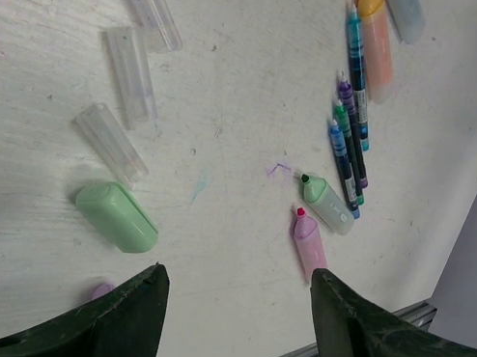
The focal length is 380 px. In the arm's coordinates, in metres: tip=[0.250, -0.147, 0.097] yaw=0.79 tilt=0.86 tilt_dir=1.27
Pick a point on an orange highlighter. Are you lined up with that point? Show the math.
Orange highlighter: at (373, 36)
Going straight down, the gripper lands at: (148, 220)
Error right in the image ≈ 0.200 m
Error up in the image ≈ 0.074 m
Image right, in the arm's axes = (cos(yaw), sin(yaw)) = (cos(0.79), sin(0.79)) = (0.704, 0.710)
Image up, in the arm's axes = (-sin(yaw), cos(yaw)) = (-0.710, 0.704)
Move = error right × image right + error up × image up = 0.200 × (0.704, 0.710) + 0.074 × (-0.710, 0.704) = (0.088, 0.194) m
New position = tip + move = (0.250, -0.147) + (0.088, 0.194) = (0.338, 0.047) m
Length of the move = √(0.088² + 0.194²) = 0.213 m
Lined up (within 0.02 m)? 0.213 ≥ 0.02, so no
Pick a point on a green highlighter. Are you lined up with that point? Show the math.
Green highlighter: at (107, 205)
Going straight down, the gripper lands at: (148, 220)
Error right in the image ≈ -0.019 m
Error up in the image ≈ 0.015 m
Image right, in the arm's axes = (cos(yaw), sin(yaw)) = (cos(0.79), sin(0.79)) = (0.704, 0.710)
Image up, in the arm's axes = (-sin(yaw), cos(yaw)) = (-0.710, 0.704)
Move = error right × image right + error up × image up = -0.019 × (0.704, 0.710) + 0.015 × (-0.710, 0.704) = (-0.024, -0.003) m
New position = tip + move = (0.250, -0.147) + (-0.024, -0.003) = (0.226, -0.150) m
Length of the move = √((-0.024)² + (-0.003)²) = 0.024 m
Lined up (within 0.02 m)? 0.024 ≥ 0.02, so no
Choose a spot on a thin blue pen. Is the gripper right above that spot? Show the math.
Thin blue pen: at (346, 172)
Going straight down, the gripper lands at: (148, 220)
Error right in the image ≈ 0.194 m
Error up in the image ≈ -0.031 m, after correcting for the viewing angle (in raw pixels, the point is above the landing spot)
Image right, in the arm's axes = (cos(yaw), sin(yaw)) = (cos(0.79), sin(0.79)) = (0.704, 0.710)
Image up, in the arm's axes = (-sin(yaw), cos(yaw)) = (-0.710, 0.704)
Move = error right × image right + error up × image up = 0.194 × (0.704, 0.710) + (-0.031) × (-0.710, 0.704) = (0.159, 0.116) m
New position = tip + move = (0.250, -0.147) + (0.159, 0.116) = (0.409, -0.031) m
Length of the move = √(0.159² + 0.116²) = 0.197 m
Lined up (within 0.02 m)? 0.197 ≥ 0.02, so no
